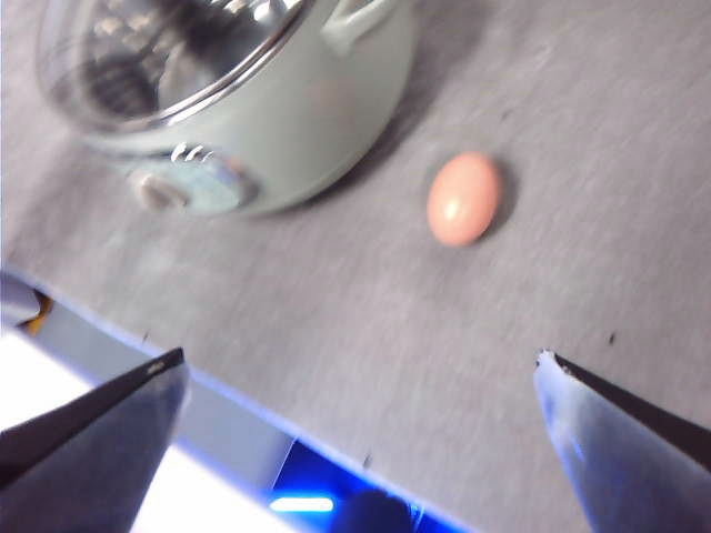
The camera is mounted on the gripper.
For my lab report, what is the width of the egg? 1.8 inches
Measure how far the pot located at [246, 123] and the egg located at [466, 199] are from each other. 5.4 inches
